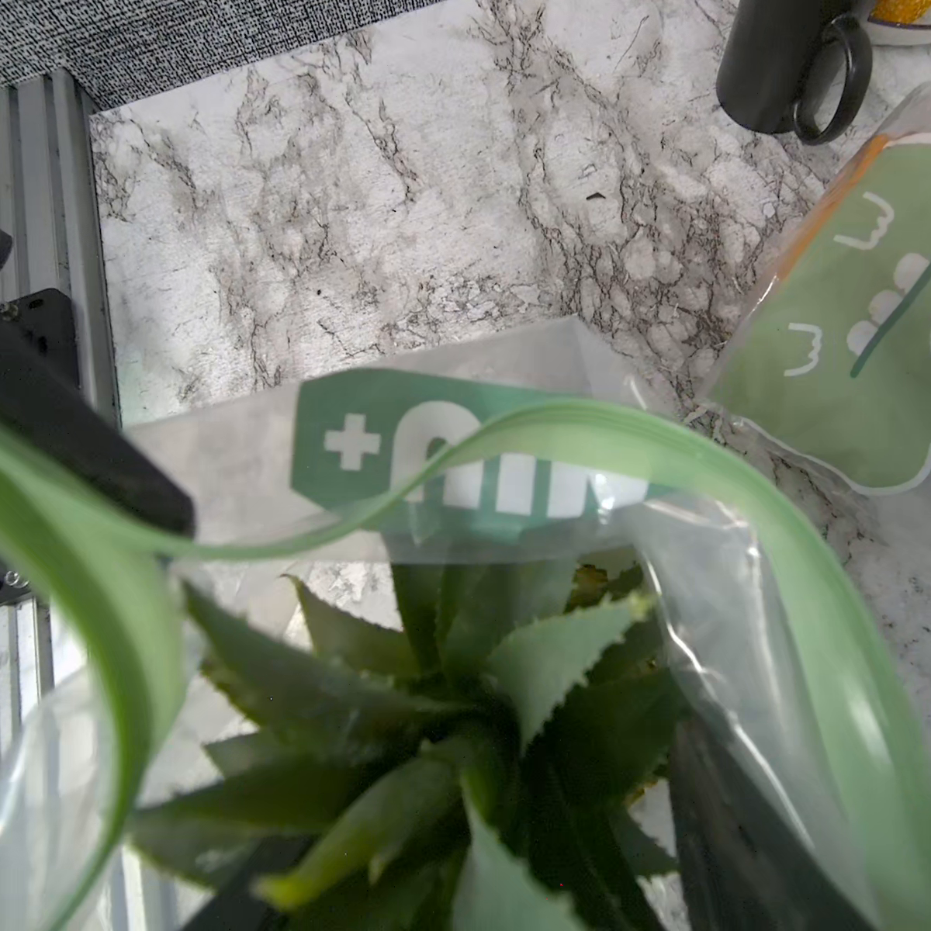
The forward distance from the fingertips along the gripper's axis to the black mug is 35.3 cm.
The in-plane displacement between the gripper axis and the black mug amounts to 16.8 cm right and 16.0 cm up.
